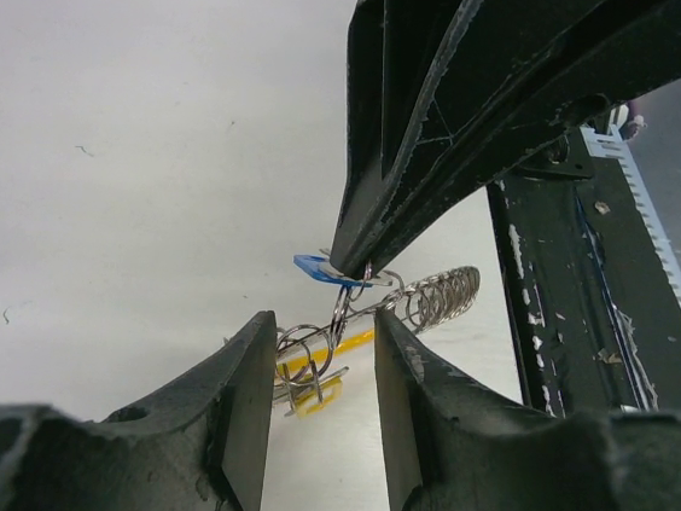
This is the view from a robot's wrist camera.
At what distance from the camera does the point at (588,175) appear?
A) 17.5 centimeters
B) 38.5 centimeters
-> B) 38.5 centimeters
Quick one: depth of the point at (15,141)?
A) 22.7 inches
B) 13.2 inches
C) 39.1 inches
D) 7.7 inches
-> B) 13.2 inches
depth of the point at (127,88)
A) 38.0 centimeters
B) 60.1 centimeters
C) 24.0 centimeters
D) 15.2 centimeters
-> A) 38.0 centimeters
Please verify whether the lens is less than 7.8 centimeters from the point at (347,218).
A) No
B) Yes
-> A) No
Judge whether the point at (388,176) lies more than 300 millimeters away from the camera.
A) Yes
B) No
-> B) No
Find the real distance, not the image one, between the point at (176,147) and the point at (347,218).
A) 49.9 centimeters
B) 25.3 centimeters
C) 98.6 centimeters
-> B) 25.3 centimeters
